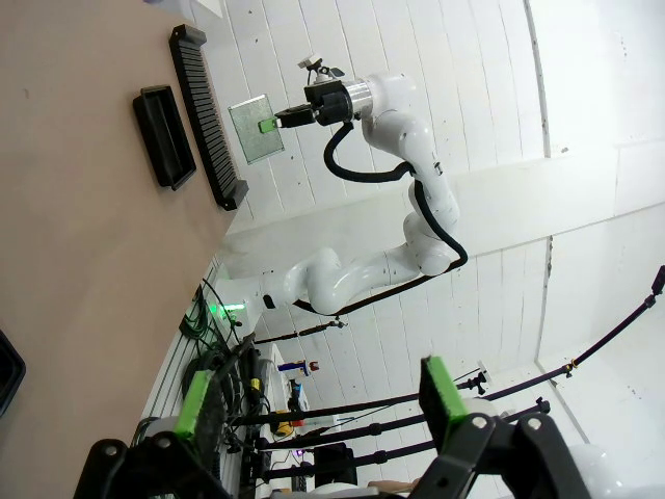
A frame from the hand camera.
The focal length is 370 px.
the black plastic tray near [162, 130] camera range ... 0.640 m.
